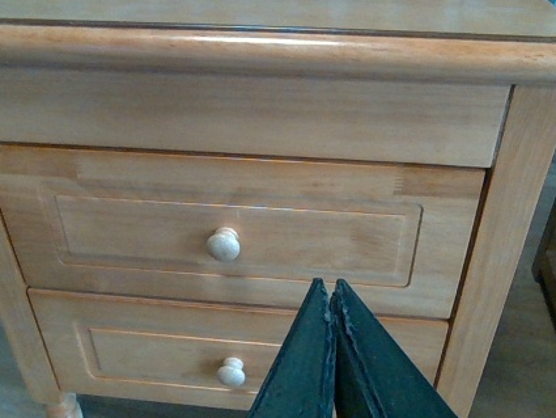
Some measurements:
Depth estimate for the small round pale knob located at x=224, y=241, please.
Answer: roughly 0.393 metres
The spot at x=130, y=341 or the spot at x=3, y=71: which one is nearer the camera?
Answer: the spot at x=3, y=71
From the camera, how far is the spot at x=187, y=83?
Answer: roughly 0.331 metres
